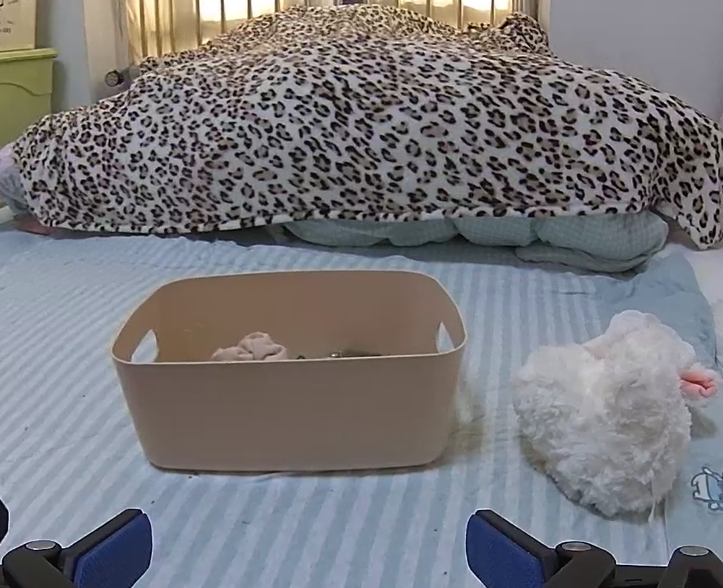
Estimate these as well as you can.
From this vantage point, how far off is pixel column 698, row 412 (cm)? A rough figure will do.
51 centimetres
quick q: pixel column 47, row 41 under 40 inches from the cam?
No
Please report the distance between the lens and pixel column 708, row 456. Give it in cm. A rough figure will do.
44 centimetres
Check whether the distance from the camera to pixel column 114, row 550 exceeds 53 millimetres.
Yes
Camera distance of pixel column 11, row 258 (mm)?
939 millimetres
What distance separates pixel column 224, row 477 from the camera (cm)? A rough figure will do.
43 centimetres
